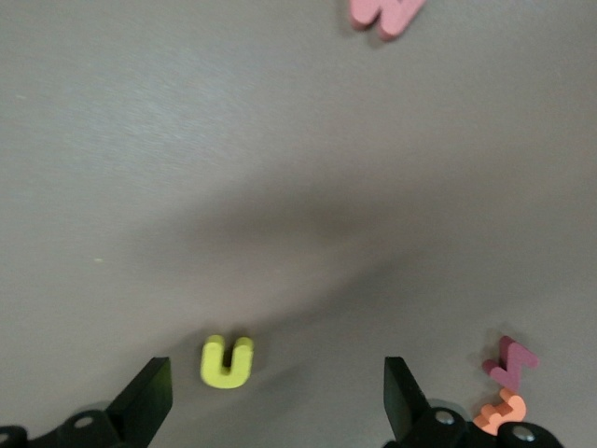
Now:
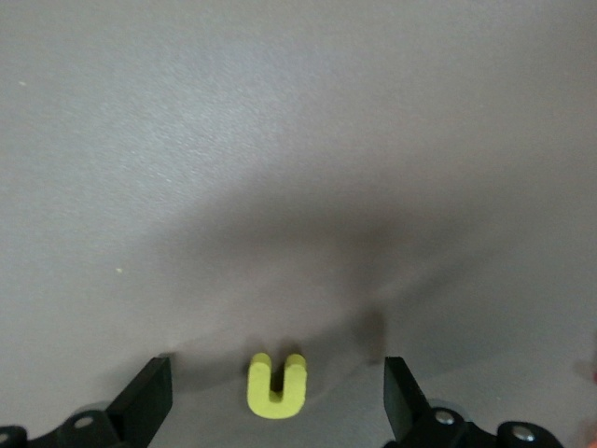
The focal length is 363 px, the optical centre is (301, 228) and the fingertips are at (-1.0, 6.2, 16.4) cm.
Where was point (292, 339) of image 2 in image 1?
[242, 324]
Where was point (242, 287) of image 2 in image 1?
[206, 279]
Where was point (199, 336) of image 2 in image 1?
[163, 318]
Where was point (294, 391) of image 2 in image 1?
[240, 367]
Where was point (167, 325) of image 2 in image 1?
[136, 308]
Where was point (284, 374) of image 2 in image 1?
[233, 352]
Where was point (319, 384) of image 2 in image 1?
[262, 362]
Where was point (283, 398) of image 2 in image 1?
[231, 372]
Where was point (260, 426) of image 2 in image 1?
[210, 394]
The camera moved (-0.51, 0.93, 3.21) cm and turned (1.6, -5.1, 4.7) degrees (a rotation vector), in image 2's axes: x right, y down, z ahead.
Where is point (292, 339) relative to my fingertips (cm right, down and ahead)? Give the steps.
In image 1: (242, 324)
Lens distortion: small
With the camera's turn undone = (242, 324) rotated by (-1.6, 5.1, -4.7) degrees = (283, 337)
Disparity in x = 283 − 292 = -9 px, too small to triangulate
Estimated depth ≈ 14.9 cm
Right of the camera = (x − centre x) × depth / focal length = (292 − 301) × 14.9 / 363 = -0.4 cm
Down from the camera = (y − centre y) × depth / focal length = (339 − 228) × 14.9 / 363 = 4.6 cm
From the fingertips = (right, down, depth) − fingertips = (-0.4, 4.6, 14.9) − (-1.0, 6.2, 16.4) = (0.6, -1.6, -1.5) cm
Would closing now pinch that exact spot? maybe
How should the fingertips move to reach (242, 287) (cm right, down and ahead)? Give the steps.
In image 1: (206, 279)
Lens distortion: small
With the camera's turn undone = (206, 279) rotated by (-1.6, 5.1, -4.7) degrees = (244, 295)
Disparity in y = 295 − 287 = 8 px, too small to triangulate
Estimated depth ≈ 14.5 cm
Right of the camera = (x − centre x) × depth / focal length = (242 − 301) × 14.5 / 363 = -2.4 cm
Down from the camera = (y − centre y) × depth / focal length = (287 − 228) × 14.5 / 363 = 2.4 cm
From the fingertips = (right, down, depth) − fingertips = (-2.4, 2.4, 14.5) − (-1.0, 6.2, 16.4) = (-1.4, -3.8, -1.9) cm
Would closing now pinch that exact spot? no
